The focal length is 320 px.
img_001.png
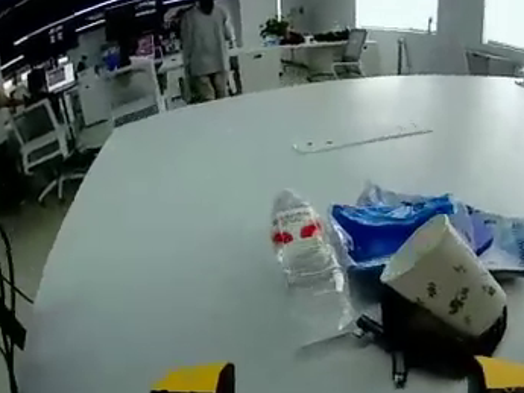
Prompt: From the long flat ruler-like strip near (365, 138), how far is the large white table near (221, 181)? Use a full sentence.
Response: The long flat ruler-like strip near (365, 138) and the large white table near (221, 181) are 282 mm apart.

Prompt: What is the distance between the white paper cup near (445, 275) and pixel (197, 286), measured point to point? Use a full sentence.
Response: The white paper cup near (445, 275) and pixel (197, 286) sit about 235 mm from each other.

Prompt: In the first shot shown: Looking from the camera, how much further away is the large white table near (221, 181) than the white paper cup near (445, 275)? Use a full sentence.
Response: Relative to the white paper cup near (445, 275), the large white table near (221, 181) is further back by 328 mm.

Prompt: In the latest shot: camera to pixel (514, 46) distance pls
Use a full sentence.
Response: The distance between the lens and pixel (514, 46) is 1924 mm.

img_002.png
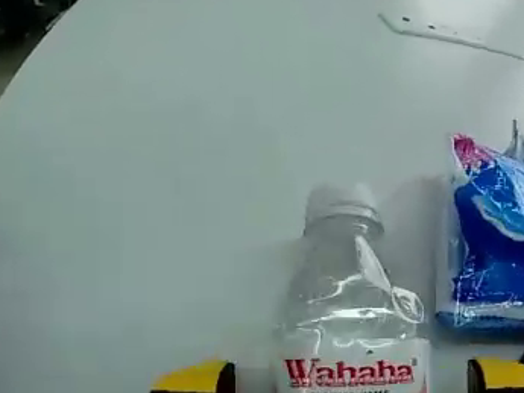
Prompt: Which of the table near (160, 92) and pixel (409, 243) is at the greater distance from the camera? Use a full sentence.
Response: Between the table near (160, 92) and pixel (409, 243), the one lying at greater depth is the table near (160, 92).

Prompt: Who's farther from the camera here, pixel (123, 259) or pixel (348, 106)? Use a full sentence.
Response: From the camera's viewpoint, the farther of pixel (123, 259) and pixel (348, 106) is pixel (348, 106).

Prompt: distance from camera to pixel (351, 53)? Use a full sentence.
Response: From the viewpoint of this photo, pixel (351, 53) is 261 mm away.

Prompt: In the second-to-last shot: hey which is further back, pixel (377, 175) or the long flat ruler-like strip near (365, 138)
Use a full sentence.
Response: Out of pixel (377, 175) and the long flat ruler-like strip near (365, 138), the one further from the camera is the long flat ruler-like strip near (365, 138).

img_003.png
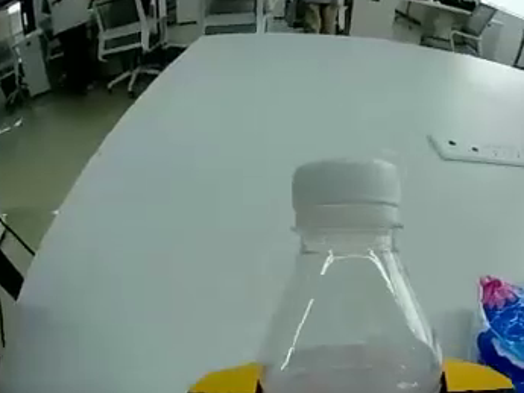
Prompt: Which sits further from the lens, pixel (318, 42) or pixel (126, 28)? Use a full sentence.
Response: Checking pixel (126, 28) against pixel (318, 42), the farther from the camera turns out to be pixel (126, 28).

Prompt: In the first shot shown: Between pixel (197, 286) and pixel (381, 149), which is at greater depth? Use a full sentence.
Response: Given pixel (197, 286) and pixel (381, 149), the farther one from the lens is pixel (381, 149).

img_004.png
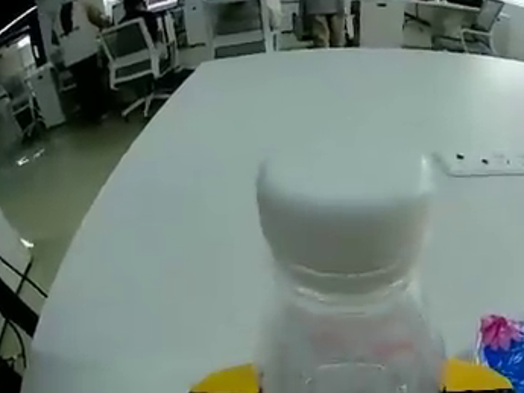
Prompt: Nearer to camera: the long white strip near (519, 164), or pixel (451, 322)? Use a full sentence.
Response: Comparing the long white strip near (519, 164) with pixel (451, 322), the nearer to the camera is pixel (451, 322).

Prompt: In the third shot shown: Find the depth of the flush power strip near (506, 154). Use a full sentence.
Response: The flush power strip near (506, 154) appears at a camera distance of 349 mm.

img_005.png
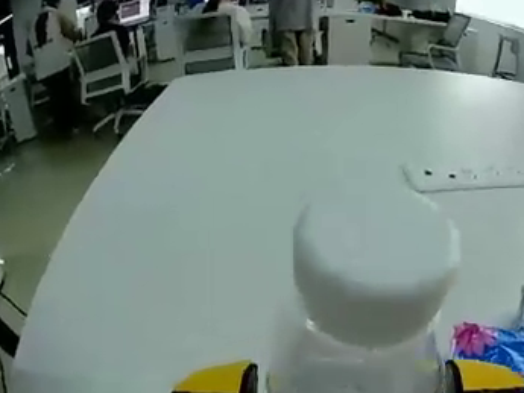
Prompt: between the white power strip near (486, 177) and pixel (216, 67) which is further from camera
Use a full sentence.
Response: Depth comparison of the white power strip near (486, 177) and pixel (216, 67): the farther is pixel (216, 67).

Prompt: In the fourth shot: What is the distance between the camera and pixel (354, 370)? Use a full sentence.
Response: Pixel (354, 370) sits 63 mm from the camera.

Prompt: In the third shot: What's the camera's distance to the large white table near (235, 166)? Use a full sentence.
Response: Looking through the camera, the large white table near (235, 166) is about 342 mm away.

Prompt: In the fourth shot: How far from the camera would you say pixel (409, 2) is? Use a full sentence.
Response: From the look of it, pixel (409, 2) is 2396 mm from the camera.

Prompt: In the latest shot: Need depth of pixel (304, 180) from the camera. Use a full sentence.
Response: The camera depth at pixel (304, 180) is 382 mm.

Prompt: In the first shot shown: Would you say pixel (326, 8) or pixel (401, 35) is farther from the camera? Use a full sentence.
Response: Comparing how far pixel (326, 8) and pixel (401, 35) are from the camera, the farther is pixel (326, 8).

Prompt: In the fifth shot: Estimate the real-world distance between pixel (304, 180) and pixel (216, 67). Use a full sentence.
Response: The real-world distance between pixel (304, 180) and pixel (216, 67) is approximately 2099 mm.

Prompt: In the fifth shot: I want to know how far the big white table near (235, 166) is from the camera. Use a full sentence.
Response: Relative to the camera, the big white table near (235, 166) sits at a depth of 424 mm.

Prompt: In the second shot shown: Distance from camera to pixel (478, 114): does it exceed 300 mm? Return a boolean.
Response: False

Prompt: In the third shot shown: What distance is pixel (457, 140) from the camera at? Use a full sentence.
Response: Pixel (457, 140) sits 371 mm from the camera.

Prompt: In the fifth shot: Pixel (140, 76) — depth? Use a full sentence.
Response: Pixel (140, 76) is at a depth of 2833 mm.

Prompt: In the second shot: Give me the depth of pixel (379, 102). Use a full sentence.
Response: The camera depth at pixel (379, 102) is 222 mm.

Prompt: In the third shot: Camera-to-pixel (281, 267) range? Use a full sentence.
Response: From where the picture was taken, pixel (281, 267) is about 241 mm away.

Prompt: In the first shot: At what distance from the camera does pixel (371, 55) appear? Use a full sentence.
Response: In camera coordinates, pixel (371, 55) has a depth of 3235 mm.

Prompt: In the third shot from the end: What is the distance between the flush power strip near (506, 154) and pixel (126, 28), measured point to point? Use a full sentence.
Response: The vector from the flush power strip near (506, 154) to pixel (126, 28) has a length of 2671 mm.

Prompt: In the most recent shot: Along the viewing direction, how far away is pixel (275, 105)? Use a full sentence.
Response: The camera's distance to pixel (275, 105) comes out to 590 mm.

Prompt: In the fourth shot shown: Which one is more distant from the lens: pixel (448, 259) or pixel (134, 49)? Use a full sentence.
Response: Of the pair pixel (448, 259) and pixel (134, 49), the one farther out is pixel (134, 49).

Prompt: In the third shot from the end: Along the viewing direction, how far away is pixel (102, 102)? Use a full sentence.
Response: The depth of pixel (102, 102) is 2504 mm.

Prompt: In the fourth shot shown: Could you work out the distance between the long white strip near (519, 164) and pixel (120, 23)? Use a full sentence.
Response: The segment joining the long white strip near (519, 164) and pixel (120, 23) has a length of 2820 mm.

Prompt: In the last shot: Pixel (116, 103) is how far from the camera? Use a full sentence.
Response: The range from the camera to pixel (116, 103) is 2730 mm.

